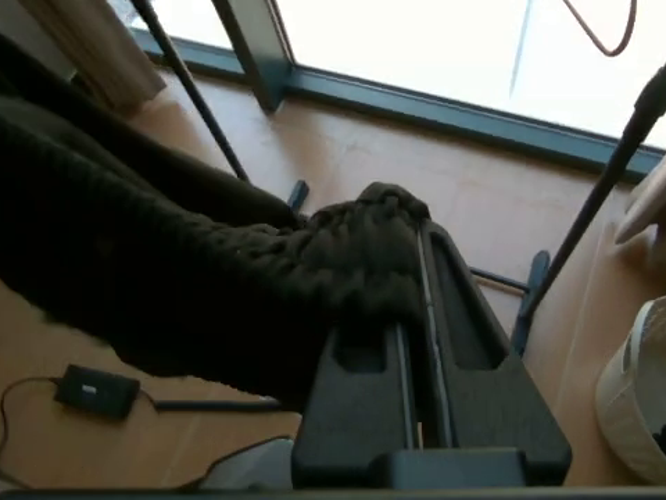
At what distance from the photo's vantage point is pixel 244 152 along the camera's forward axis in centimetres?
168.4

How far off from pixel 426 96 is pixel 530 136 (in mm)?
385

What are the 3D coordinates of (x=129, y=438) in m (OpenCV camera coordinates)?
(-0.547, 0.509, 1.258)

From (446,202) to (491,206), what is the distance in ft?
0.470

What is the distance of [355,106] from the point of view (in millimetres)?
1627

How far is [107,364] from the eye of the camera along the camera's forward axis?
4.524 ft

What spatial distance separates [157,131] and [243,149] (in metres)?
0.390

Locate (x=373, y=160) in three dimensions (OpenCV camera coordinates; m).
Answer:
(0.143, -0.308, 1.552)

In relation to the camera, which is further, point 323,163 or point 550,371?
point 323,163

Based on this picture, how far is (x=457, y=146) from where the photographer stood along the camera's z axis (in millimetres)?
1504

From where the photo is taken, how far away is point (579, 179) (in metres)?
1.362

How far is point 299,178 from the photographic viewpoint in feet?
5.210

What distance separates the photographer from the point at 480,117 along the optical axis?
4.836ft

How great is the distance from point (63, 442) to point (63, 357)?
0.253 metres

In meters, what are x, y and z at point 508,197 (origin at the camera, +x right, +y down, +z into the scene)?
(0.554, -0.164, 1.387)

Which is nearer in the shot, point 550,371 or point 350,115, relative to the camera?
point 550,371

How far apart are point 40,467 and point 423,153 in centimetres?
144.9

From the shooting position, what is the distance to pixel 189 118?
5.964 feet

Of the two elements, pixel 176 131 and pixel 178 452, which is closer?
pixel 178 452

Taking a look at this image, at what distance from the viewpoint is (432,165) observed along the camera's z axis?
149.4 centimetres

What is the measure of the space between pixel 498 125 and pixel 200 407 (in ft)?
4.072
